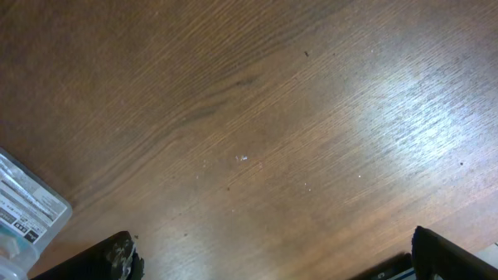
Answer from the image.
How far to the side of the end effector does the container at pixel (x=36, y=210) lie? -> left by 22.8 centimetres
